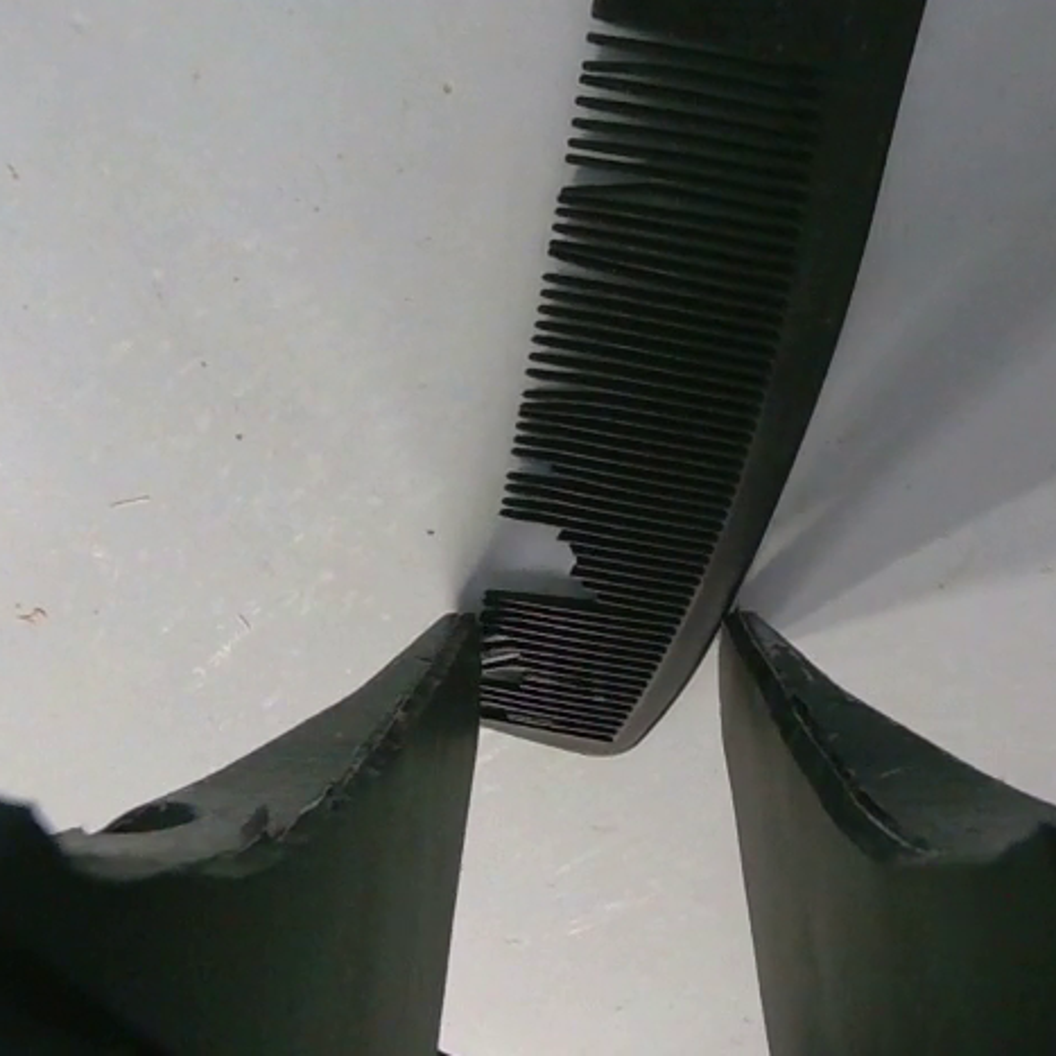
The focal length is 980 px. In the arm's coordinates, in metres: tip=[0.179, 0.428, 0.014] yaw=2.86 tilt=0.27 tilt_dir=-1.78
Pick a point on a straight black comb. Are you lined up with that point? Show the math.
Straight black comb: pixel (745, 78)
Where the gripper would land: (599, 629)
Gap right in the image: about 0.014 m
Gap up in the image: about 0.080 m
Image right, in the arm's axes = (cos(yaw), sin(yaw)) = (cos(2.86), sin(2.86)) = (-0.961, 0.278)
Image up, in the arm's axes = (-sin(yaw), cos(yaw)) = (-0.278, -0.961)
Move = gap right * image right + gap up * image up = 0.014 * (-0.961, 0.278) + 0.080 * (-0.278, -0.961) = (-0.036, -0.073) m
Target = tip + move = (0.179, 0.428) + (-0.036, -0.073) = (0.143, 0.355) m
Distance to move = sqrt((-0.036)^2 + (-0.073)^2) = 0.081 m
Lined up (within 0.02 m)? 0.081 >= 0.02, so no
